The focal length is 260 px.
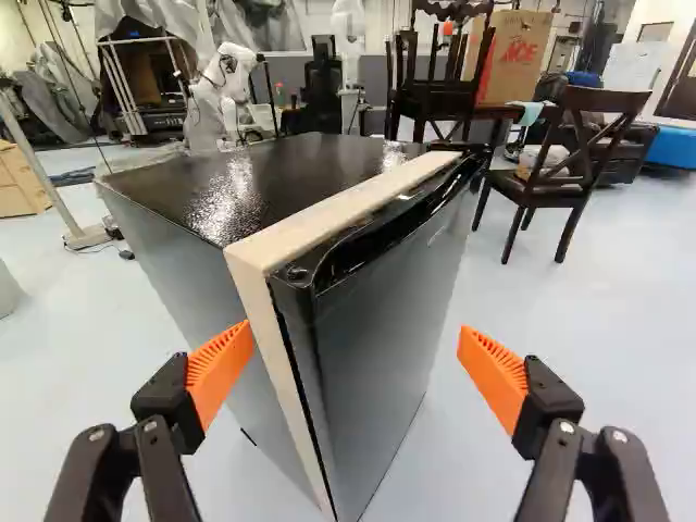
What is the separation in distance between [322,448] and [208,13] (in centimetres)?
386.3

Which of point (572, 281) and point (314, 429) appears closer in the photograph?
point (314, 429)

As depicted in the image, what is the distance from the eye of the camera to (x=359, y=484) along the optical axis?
501 mm

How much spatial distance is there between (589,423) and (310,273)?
44.32 inches

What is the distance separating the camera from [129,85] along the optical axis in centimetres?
379.8

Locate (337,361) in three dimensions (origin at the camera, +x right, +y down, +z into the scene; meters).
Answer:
(-0.019, 0.084, 0.240)

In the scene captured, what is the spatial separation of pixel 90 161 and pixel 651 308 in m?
6.312

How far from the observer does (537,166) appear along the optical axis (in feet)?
4.215

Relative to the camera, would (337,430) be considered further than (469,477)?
No

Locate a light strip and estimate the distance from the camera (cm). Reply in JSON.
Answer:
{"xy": [336, 213], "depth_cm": 24.8}

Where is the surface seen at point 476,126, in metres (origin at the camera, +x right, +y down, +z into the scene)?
(1.490, -1.821, 3.263)

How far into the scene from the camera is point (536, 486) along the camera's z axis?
83 mm

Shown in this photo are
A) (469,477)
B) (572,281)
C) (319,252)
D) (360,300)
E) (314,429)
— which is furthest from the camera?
(572,281)

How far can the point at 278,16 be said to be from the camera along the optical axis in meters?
2.885

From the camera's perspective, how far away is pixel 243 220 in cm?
24.3

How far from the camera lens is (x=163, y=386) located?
115mm

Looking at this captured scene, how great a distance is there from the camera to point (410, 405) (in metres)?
0.669

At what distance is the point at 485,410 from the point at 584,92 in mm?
1312
